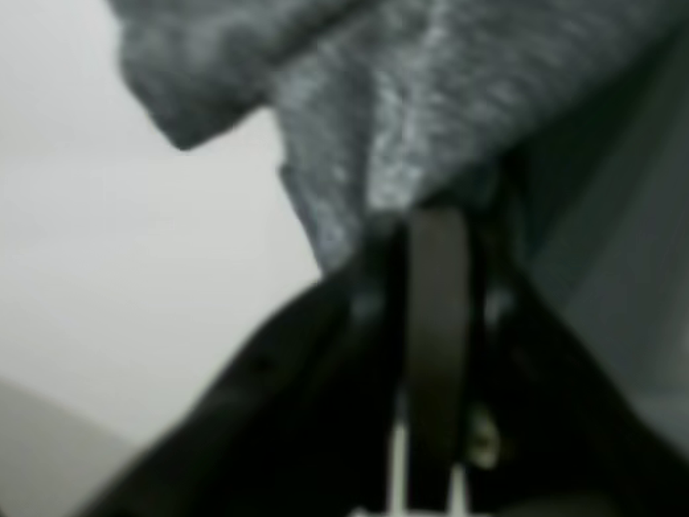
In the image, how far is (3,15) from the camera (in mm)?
258

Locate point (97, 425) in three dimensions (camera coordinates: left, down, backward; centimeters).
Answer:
(9.5, 6.5, -28.7)

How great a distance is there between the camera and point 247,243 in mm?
231

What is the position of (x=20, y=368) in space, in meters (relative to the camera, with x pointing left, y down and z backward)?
(0.129, 0.045, -0.302)

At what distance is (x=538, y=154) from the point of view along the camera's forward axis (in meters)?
0.169

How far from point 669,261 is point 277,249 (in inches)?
4.53

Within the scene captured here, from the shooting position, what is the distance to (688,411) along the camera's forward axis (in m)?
0.170

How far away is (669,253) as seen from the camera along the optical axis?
0.167 metres

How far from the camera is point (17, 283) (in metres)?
0.289

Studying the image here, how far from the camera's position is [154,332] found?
25.9 centimetres

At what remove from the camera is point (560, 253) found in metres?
0.172

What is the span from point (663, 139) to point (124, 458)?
0.226m

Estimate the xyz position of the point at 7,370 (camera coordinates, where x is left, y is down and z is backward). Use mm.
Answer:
(137, 47, -307)

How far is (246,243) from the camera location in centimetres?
23.1

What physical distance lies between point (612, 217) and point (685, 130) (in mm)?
25
